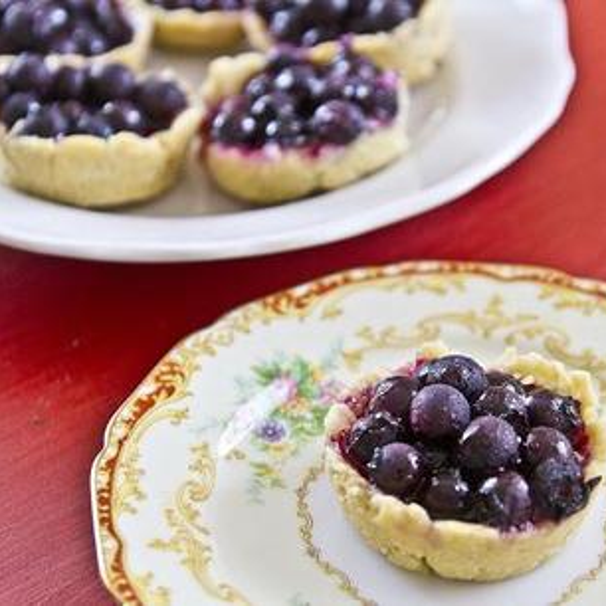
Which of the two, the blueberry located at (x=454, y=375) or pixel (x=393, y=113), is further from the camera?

pixel (x=393, y=113)

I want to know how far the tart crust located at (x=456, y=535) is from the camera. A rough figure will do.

roughly 492 mm

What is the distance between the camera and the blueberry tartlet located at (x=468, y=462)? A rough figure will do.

roughly 500 mm

